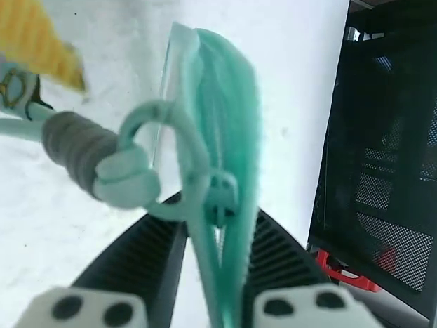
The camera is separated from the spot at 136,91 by 27 cm.
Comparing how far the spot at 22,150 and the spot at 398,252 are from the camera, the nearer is the spot at 22,150.
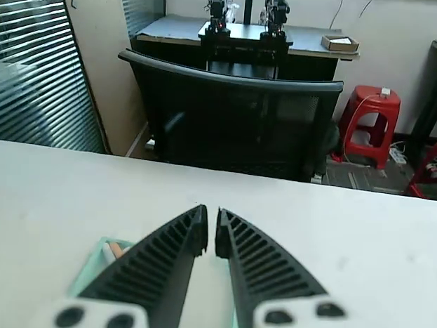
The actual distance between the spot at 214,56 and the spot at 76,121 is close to 62 cm.
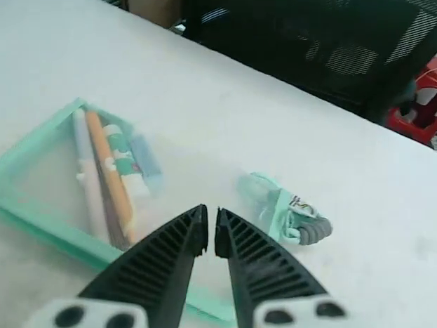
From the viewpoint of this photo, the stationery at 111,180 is 25 cm away.
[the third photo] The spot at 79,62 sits 37 cm from the camera.
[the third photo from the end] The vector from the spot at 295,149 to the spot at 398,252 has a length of 24 cm.
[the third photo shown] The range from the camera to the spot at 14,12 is 40 cm.
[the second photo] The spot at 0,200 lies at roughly 55 cm from the camera.
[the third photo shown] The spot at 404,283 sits 27 cm from the camera.
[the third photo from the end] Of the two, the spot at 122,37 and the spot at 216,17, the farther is the spot at 216,17.
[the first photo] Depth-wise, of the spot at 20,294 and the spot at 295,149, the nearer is the spot at 20,294.
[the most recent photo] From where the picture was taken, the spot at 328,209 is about 31 cm away.
